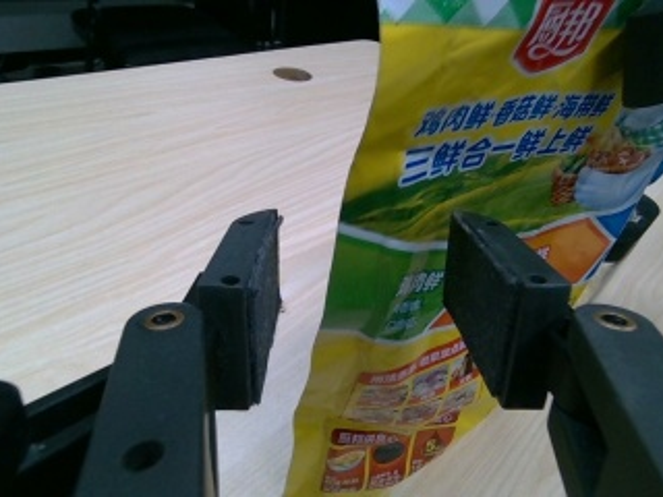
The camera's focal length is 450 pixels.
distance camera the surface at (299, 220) about 13.0 in
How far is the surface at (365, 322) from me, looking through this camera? about 4.7 in
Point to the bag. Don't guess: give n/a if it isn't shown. (477, 208)
